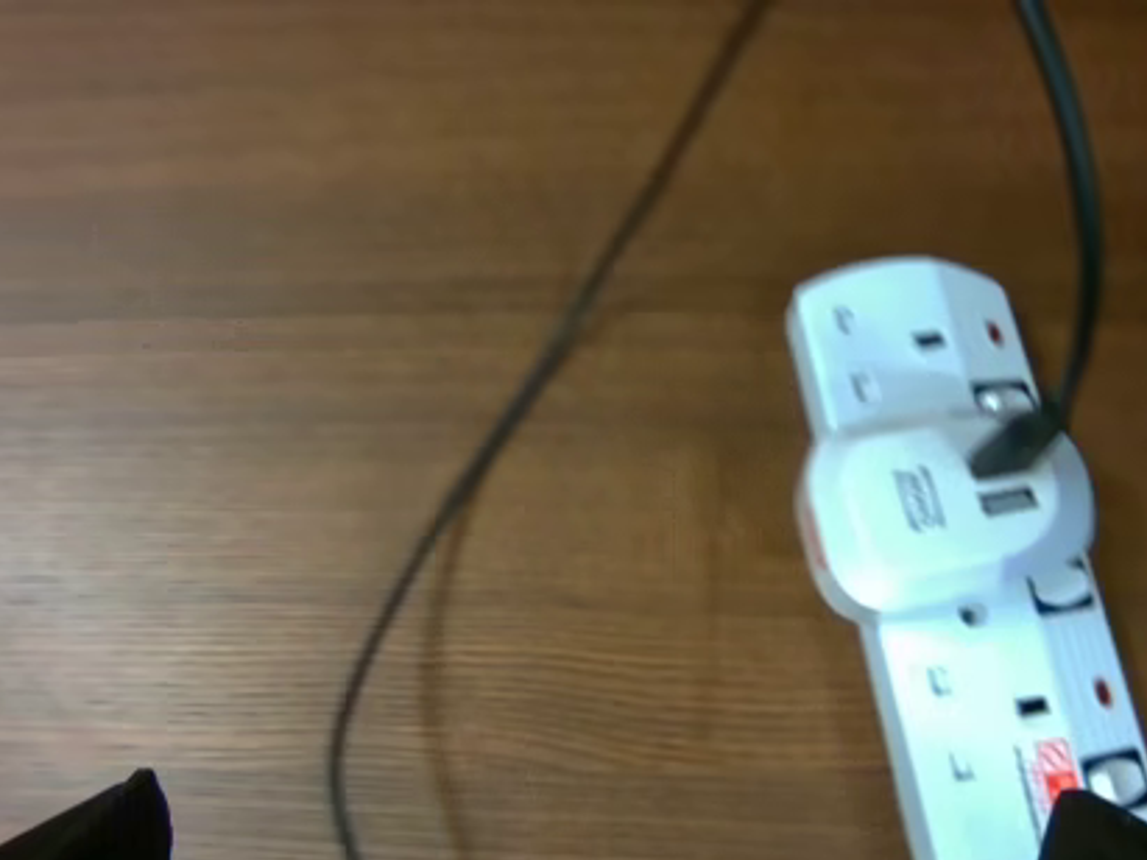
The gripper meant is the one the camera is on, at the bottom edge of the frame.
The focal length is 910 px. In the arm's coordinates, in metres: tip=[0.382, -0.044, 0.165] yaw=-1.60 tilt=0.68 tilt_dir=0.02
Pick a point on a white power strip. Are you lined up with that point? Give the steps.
White power strip: at (994, 668)
Where the gripper would land if lowered straight down: (631, 765)
Gap right in the image: about 0.099 m
Gap up in the image: about 0.027 m
Image right, in the arm's axes = (cos(yaw), sin(yaw)) = (cos(-1.60), sin(-1.60)) = (-0.029, -1.000)
Image up, in the arm's axes = (-sin(yaw), cos(yaw)) = (1.000, -0.029)
Move = gap right * image right + gap up * image up = 0.099 * (-0.029, -1.000) + 0.027 * (1.000, -0.029) = (0.024, -0.100) m
New position = tip + move = (0.382, -0.044) + (0.024, -0.100) = (0.406, -0.144) m
Length of the move = sqrt(0.024^2 + (-0.100)^2) = 0.103 m
Lined up (within 0.02 m)? 0.103 >= 0.02, so no
